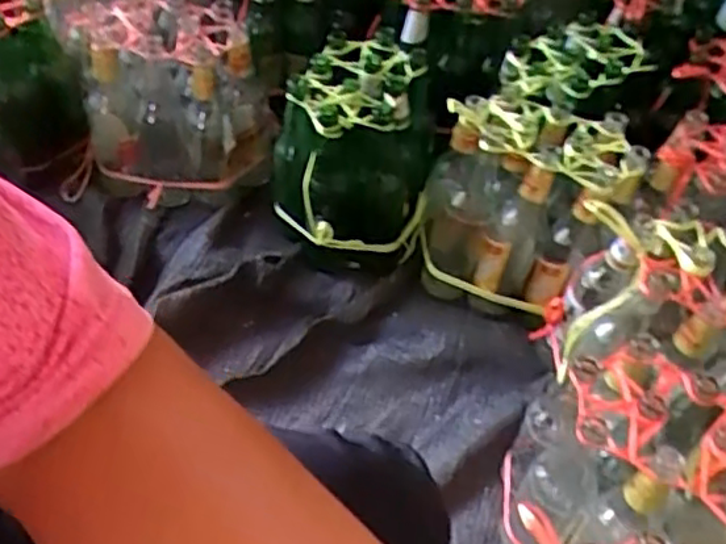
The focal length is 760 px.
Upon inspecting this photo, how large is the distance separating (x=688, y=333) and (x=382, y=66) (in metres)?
0.530

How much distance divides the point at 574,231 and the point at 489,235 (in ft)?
0.384

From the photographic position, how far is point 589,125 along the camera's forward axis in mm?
994

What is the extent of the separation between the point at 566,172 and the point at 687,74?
13.66 inches

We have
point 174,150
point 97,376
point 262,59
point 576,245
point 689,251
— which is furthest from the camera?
point 262,59

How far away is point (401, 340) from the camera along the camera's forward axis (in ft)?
3.362

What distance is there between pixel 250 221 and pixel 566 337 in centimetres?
49.3

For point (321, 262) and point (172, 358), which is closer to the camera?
point (172, 358)

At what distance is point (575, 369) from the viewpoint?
0.735 meters

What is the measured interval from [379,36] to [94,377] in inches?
32.95

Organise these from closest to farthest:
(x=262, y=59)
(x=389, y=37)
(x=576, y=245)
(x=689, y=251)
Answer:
(x=689, y=251) < (x=576, y=245) < (x=389, y=37) < (x=262, y=59)

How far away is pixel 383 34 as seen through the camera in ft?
3.417

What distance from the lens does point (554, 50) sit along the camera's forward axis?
1133 mm

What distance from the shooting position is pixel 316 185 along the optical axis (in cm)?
98.9

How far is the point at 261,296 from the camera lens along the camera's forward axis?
3.437 ft

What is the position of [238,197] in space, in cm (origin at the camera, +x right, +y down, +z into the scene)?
(-19.1, -11.4, 116.2)

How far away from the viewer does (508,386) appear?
981 mm

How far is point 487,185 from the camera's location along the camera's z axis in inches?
40.37

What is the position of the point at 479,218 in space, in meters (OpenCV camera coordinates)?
(0.153, -0.070, 0.997)

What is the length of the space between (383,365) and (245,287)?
0.218 metres

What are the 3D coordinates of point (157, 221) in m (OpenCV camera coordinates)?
(-0.302, -0.074, 1.112)

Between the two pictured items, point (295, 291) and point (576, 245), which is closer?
point (576, 245)

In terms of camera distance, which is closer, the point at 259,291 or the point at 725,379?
the point at 725,379
